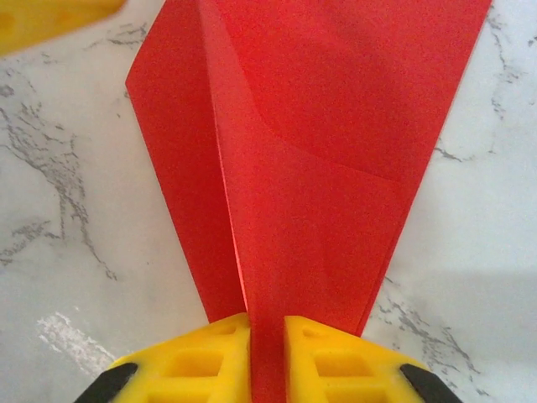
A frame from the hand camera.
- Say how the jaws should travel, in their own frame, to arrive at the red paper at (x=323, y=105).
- right by 16 mm, then up by 57 mm, then forward by 33 mm
